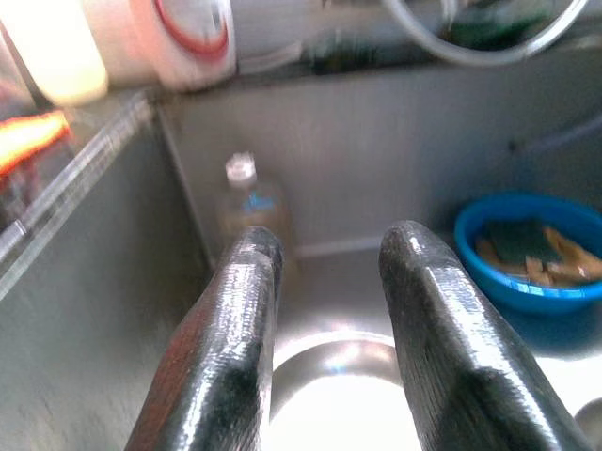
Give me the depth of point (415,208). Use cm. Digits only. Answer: 45.3
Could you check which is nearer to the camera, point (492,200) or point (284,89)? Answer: point (284,89)
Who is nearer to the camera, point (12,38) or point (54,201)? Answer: point (54,201)
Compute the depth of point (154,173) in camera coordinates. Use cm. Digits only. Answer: 35.0
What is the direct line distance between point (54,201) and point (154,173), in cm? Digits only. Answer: 13.5
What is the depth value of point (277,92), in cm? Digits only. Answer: 37.0
